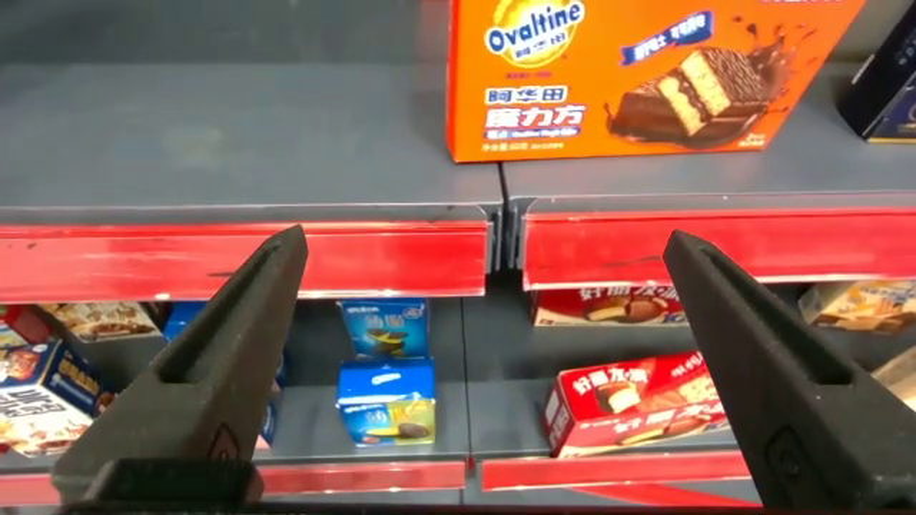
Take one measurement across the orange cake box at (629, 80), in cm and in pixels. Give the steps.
Actual span ≈ 17.5 cm
Edge pixels: (448, 80), (810, 80)
Span in pixels = 810 − 448 = 362 px
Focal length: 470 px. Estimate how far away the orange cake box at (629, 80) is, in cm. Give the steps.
Depth = focal length × actual span / span in pixels = 470 × 17.5 / 362 = 22.7 cm
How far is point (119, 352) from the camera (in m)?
0.601
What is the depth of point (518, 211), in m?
0.231
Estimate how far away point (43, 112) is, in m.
0.275
